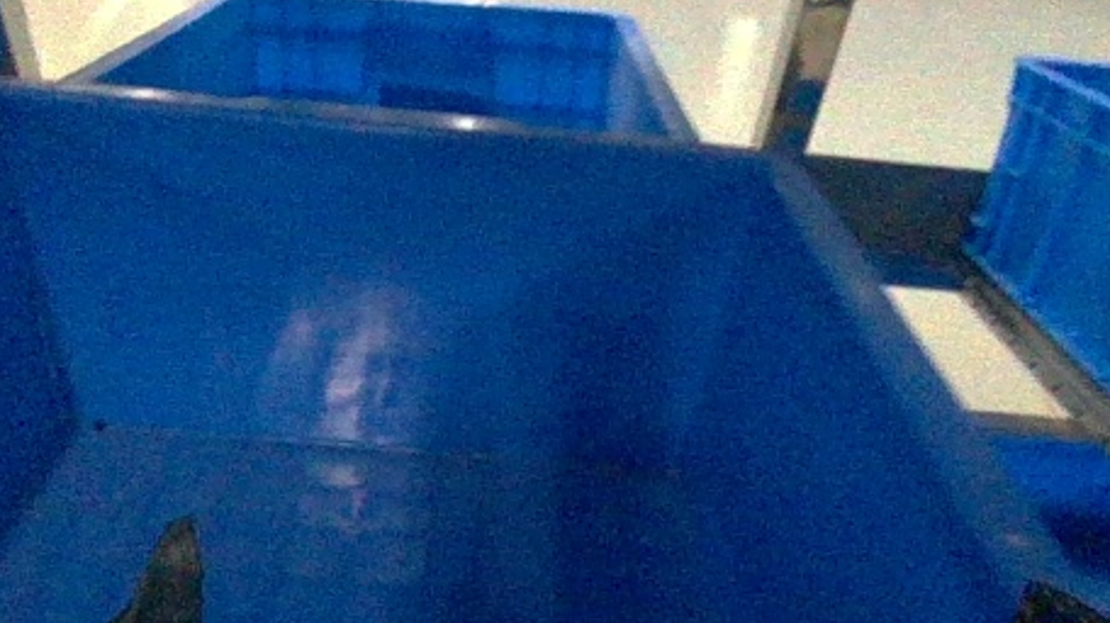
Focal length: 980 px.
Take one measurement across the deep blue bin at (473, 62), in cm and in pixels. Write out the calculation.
True size: about 33.5 cm
Edge pixels: (146, 35), (665, 78)
Size in pixels = sqrt((665 - 146)^2 + (78 - 35)^2) = 521 px
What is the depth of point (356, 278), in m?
0.45
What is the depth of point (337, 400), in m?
0.48
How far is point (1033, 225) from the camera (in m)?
0.77
